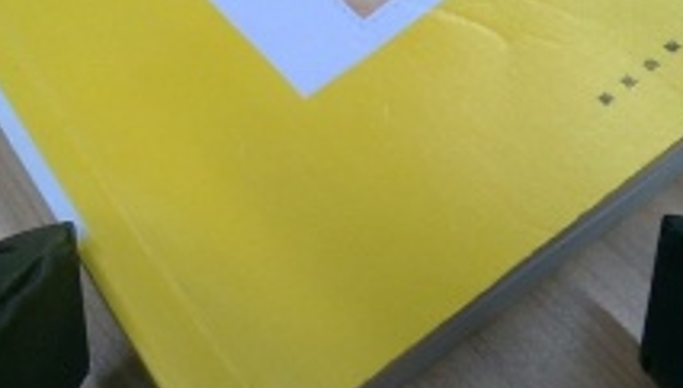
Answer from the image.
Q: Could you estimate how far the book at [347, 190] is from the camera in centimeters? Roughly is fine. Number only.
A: 10
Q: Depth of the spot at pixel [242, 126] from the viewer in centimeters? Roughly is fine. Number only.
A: 10
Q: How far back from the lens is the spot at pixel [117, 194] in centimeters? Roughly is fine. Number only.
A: 10
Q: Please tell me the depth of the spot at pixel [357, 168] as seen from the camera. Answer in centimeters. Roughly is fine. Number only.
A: 10
